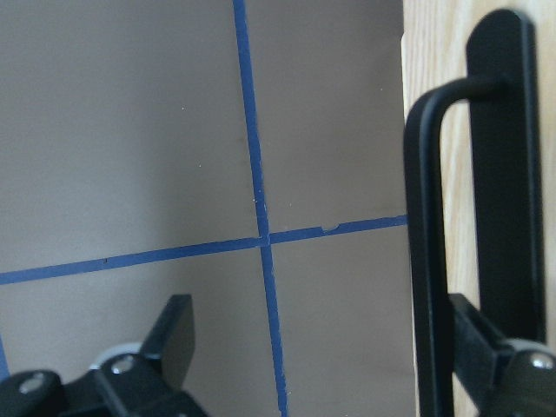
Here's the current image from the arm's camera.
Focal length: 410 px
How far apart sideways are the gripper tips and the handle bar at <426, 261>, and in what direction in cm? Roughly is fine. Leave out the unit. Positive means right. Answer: +4
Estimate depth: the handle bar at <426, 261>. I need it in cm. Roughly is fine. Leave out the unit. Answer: 13
